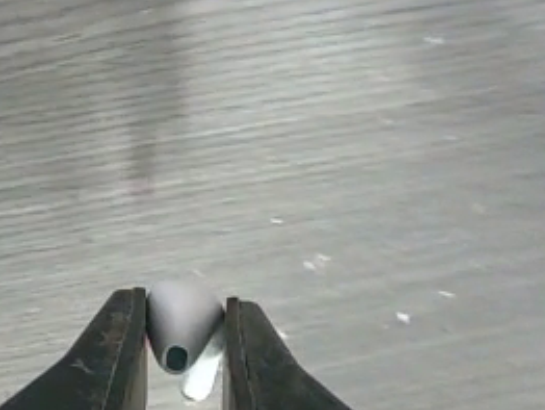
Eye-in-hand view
depth reading for the surface at (286,198) = 20.1 cm
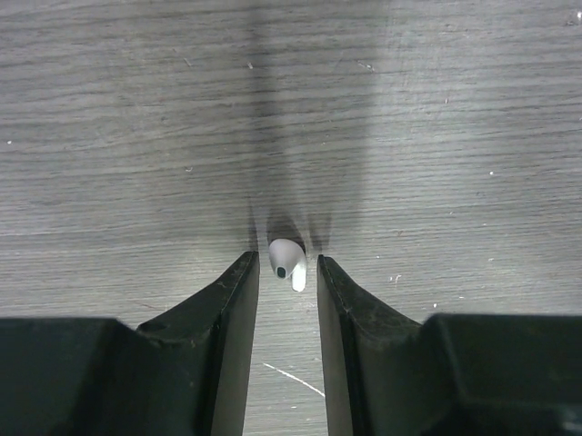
depth reading for the surface at (361,73) = 10.9 cm
